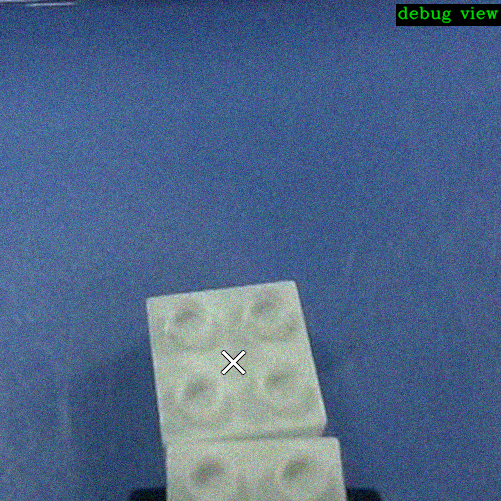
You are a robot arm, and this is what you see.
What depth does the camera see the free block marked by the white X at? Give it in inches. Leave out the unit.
6.3
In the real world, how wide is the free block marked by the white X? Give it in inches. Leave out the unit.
1.2
